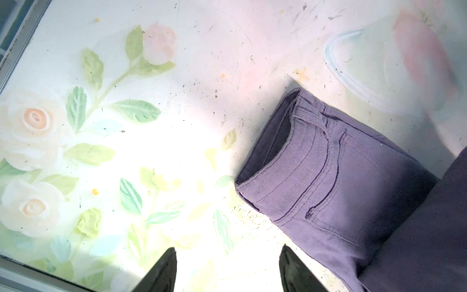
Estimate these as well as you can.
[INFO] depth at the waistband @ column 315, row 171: 20.4 centimetres.
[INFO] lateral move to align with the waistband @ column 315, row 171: Right by 11.2 centimetres.
